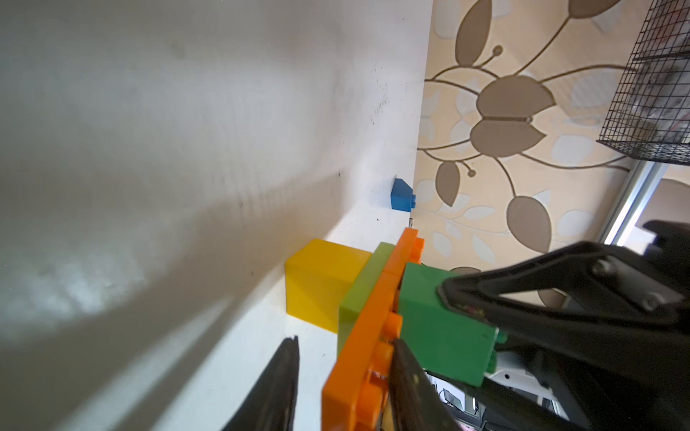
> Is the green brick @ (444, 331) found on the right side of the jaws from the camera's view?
Yes
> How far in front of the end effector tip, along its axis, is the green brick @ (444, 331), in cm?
0.7
